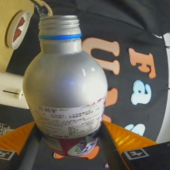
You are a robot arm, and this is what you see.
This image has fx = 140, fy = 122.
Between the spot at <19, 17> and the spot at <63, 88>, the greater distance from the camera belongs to the spot at <19, 17>.
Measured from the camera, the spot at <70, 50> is 9 centimetres away.
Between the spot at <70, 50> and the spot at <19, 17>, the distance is 50 centimetres.
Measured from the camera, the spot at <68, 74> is 9 centimetres away.
